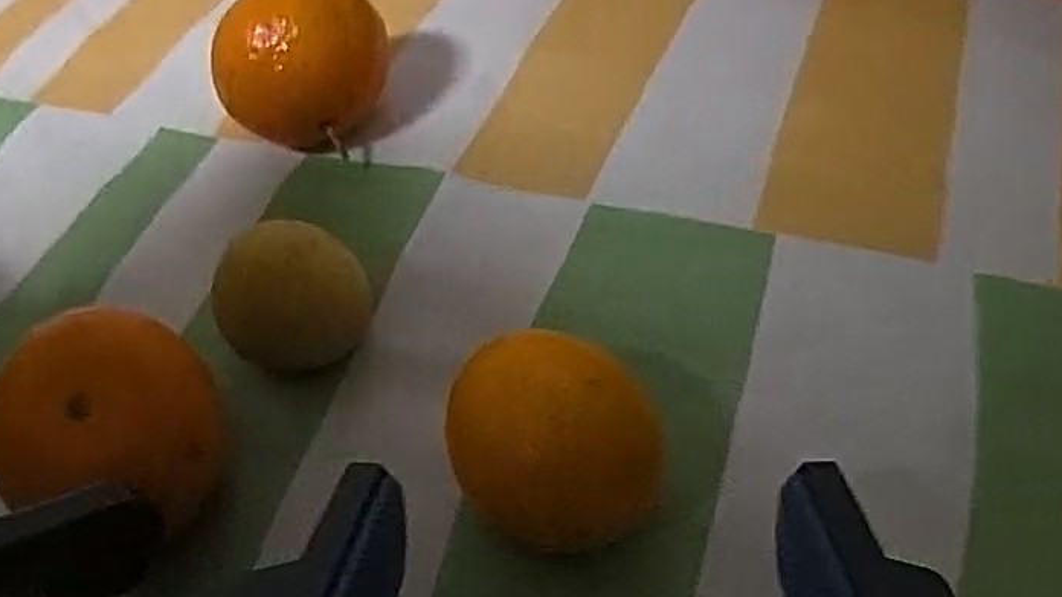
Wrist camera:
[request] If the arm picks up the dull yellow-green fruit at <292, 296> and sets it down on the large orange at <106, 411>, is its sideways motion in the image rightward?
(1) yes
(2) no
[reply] 2
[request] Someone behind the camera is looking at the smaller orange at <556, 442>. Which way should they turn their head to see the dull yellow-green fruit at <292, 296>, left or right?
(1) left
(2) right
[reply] 1
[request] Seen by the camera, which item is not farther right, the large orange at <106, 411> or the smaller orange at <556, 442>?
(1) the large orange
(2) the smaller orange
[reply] 1
